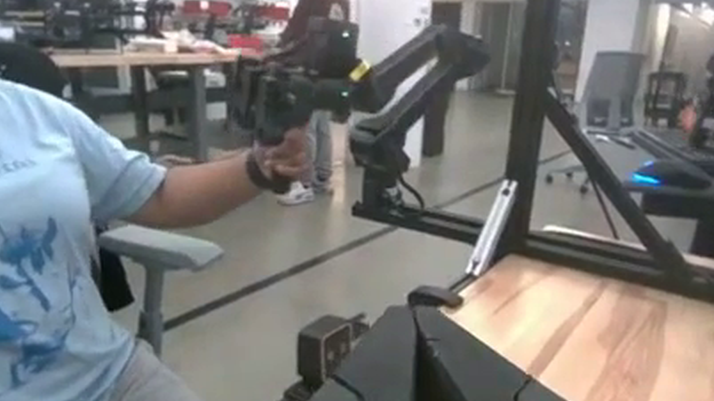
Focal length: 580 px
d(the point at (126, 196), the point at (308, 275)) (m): 2.072
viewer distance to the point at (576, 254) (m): 0.789
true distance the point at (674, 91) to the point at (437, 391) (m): 4.595
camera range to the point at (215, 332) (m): 2.206
